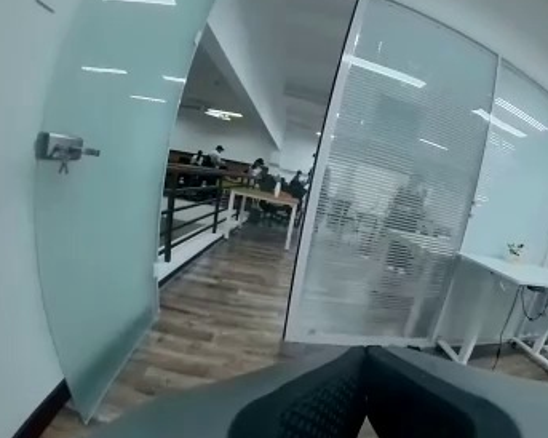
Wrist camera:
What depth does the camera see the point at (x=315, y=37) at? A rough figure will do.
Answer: around 3.2 m
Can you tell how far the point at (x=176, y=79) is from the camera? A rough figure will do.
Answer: around 1.5 m
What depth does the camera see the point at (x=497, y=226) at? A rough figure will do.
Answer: around 1.4 m
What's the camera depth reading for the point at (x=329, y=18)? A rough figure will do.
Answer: around 2.7 m
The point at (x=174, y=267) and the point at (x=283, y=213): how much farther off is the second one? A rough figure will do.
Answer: around 3.4 m
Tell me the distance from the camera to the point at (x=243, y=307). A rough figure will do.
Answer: around 2.1 m
